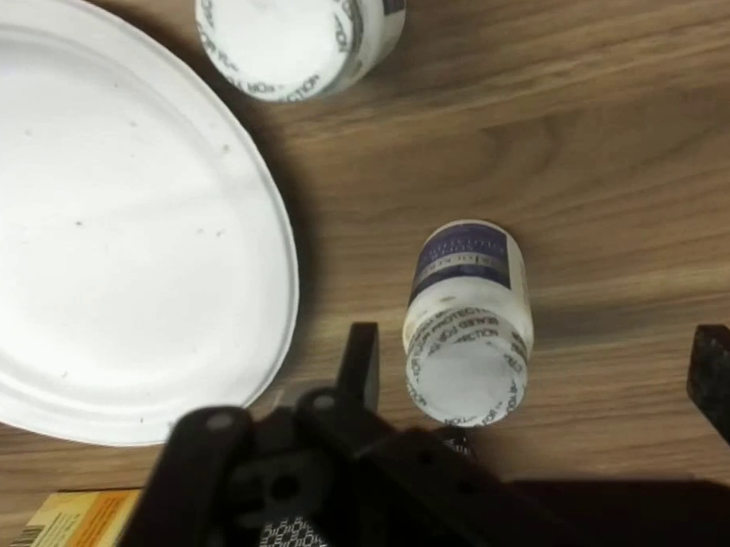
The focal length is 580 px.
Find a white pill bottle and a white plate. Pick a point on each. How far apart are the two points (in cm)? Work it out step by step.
White pill bottle: at (468, 325), depth: about 18.4 cm
White plate: at (107, 257), depth: about 27.7 cm
Difference across the image: about 16.6 cm
Depth difference = 27.7 - 18.4 = 9.3 cm
Distance = sqrt(difference across the image^2 + depth difference^2) = sqrt(16.6^2 + 9.3^2) = 19.0 cm
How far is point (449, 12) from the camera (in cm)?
21.8
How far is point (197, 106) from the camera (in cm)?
23.4
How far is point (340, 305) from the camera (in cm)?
27.9
